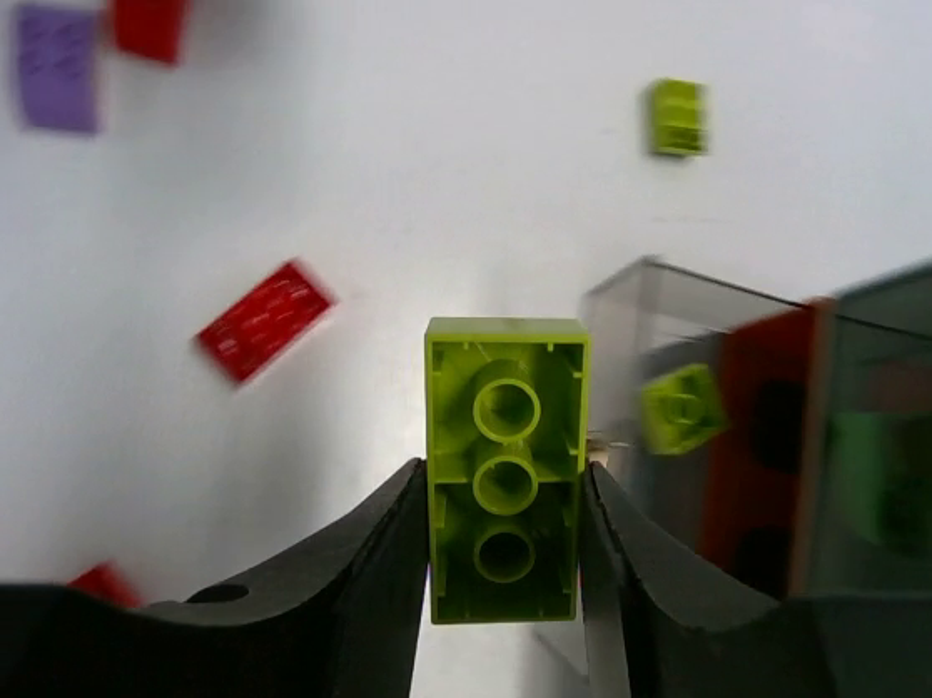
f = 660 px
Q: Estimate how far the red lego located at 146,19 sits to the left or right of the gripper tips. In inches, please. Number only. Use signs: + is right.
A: -7.5
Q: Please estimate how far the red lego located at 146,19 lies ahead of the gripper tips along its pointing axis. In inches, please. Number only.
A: 10.7
